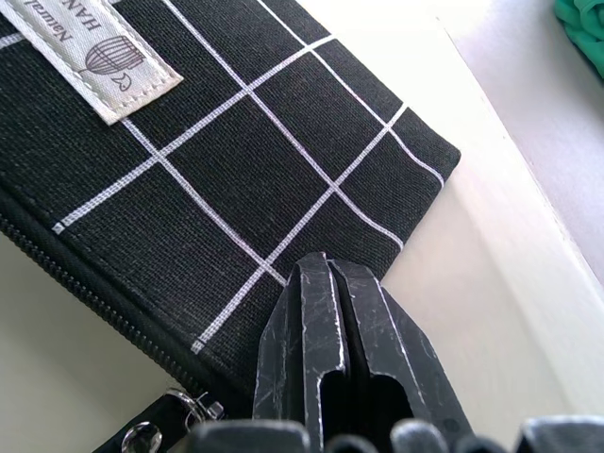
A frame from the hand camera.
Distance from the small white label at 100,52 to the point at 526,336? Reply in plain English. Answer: The point at 526,336 and the small white label at 100,52 are 15.4 cm apart.
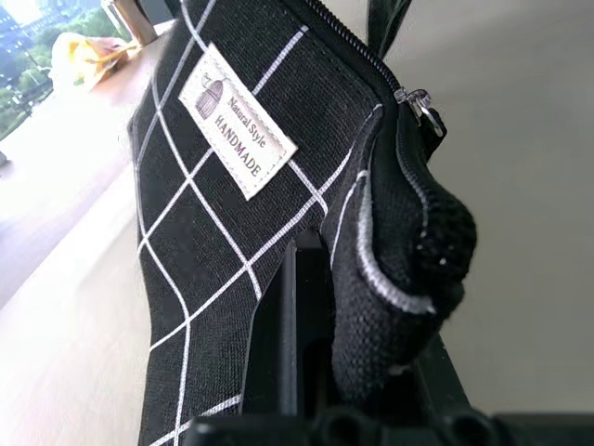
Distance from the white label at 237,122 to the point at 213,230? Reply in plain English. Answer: The point at 213,230 and the white label at 237,122 are 4.2 cm apart.
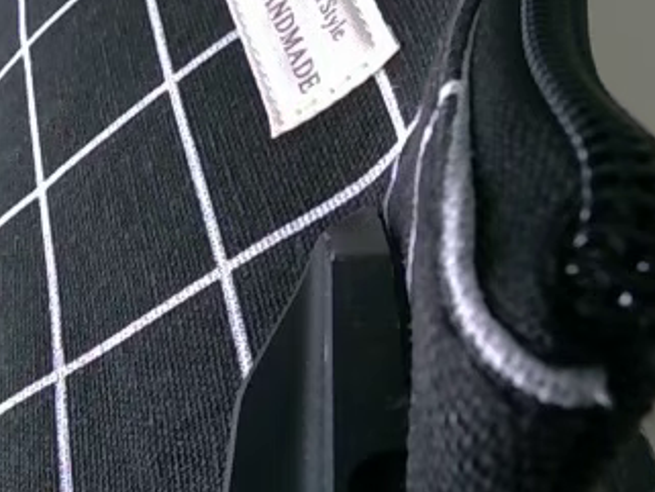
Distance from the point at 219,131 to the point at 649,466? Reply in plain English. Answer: The point at 649,466 and the point at 219,131 are 9.0 cm apart.
